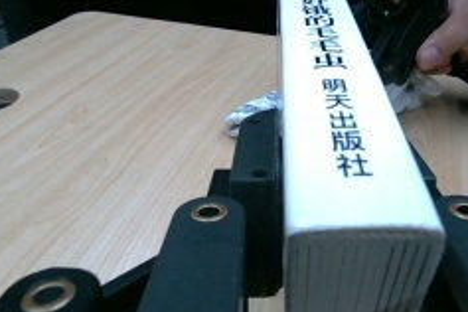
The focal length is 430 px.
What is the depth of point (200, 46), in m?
0.531
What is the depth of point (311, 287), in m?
0.063
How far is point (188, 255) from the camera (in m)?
0.064
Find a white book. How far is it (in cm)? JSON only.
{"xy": [364, 243], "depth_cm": 5.9}
